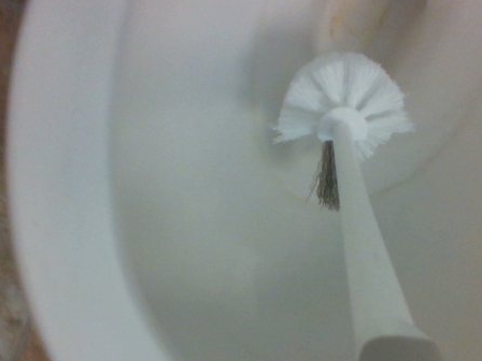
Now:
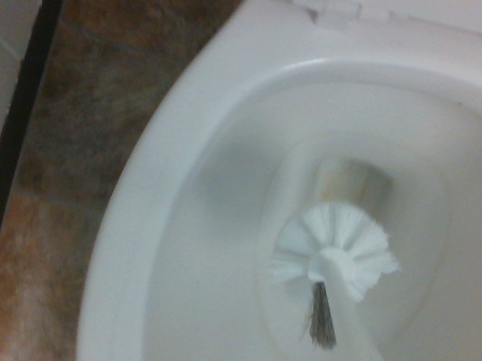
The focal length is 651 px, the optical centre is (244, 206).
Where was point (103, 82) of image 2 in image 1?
out of view
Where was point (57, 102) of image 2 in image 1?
out of view
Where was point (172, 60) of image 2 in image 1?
out of view
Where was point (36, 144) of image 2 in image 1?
out of view
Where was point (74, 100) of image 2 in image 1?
out of view
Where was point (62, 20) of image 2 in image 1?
out of view
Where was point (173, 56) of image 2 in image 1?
out of view
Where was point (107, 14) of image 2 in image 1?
out of view
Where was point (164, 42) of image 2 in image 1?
out of view
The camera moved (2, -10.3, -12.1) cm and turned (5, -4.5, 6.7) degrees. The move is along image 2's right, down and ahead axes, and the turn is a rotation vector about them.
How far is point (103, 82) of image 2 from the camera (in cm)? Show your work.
Same point in image 1: out of view, so can't triangulate
Depth ≈ 70.1 cm
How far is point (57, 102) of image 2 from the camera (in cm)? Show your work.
Same point in image 1: out of view, so can't triangulate
Depth ≈ 70.0 cm
